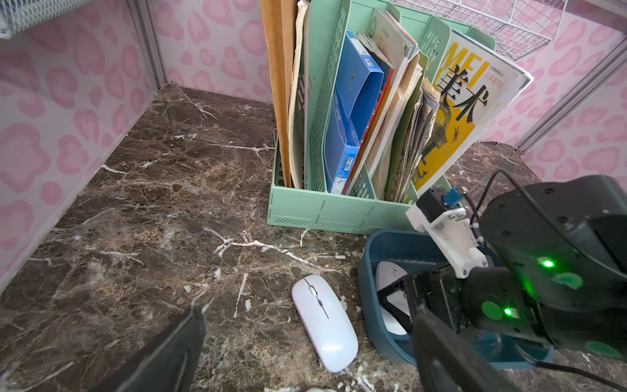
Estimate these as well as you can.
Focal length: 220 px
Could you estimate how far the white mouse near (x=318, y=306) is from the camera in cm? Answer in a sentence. The white mouse near (x=318, y=306) sits 29 centimeters from the camera.
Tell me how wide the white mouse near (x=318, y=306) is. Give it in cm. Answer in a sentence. The white mouse near (x=318, y=306) measures 5 centimeters across.
